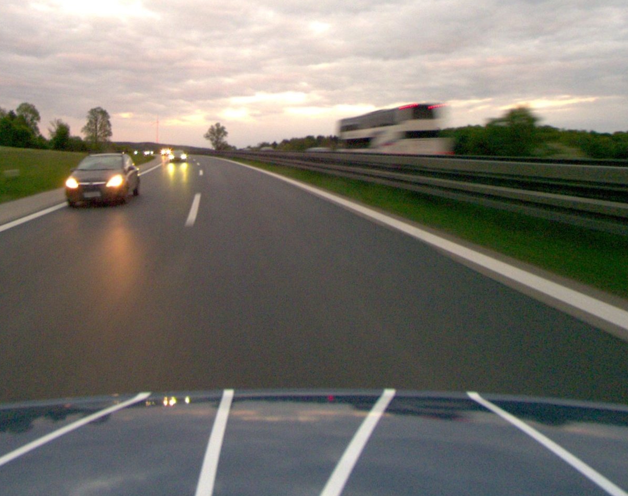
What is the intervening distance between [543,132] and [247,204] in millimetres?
31905

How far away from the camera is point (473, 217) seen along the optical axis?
9.81 m

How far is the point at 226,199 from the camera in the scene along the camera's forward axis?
578 inches

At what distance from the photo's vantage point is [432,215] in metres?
10.5

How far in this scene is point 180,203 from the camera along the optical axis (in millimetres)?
13923

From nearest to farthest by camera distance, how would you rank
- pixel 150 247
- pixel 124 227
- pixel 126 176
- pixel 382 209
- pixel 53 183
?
pixel 150 247, pixel 124 227, pixel 382 209, pixel 126 176, pixel 53 183

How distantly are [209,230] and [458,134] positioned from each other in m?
21.2

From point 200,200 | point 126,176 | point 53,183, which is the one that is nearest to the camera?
point 126,176

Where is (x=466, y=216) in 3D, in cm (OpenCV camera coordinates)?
(272, -64, 951)

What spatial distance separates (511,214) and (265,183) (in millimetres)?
13622

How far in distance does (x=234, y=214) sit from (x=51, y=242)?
436 cm

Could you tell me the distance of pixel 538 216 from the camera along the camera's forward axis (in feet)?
22.6

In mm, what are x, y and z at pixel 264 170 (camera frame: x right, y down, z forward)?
(-3253, -4825, 29697)

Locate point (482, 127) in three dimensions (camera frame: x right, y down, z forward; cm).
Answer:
(1344, -1000, 4083)

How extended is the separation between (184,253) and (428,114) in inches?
867

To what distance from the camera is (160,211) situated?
40.0 ft

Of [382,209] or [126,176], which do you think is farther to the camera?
[126,176]

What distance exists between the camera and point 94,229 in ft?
31.2

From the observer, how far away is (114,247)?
25.7 ft

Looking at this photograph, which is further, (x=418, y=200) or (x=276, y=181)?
(x=276, y=181)

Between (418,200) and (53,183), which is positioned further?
(53,183)

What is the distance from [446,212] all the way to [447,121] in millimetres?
17949

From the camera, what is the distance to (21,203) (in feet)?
46.9
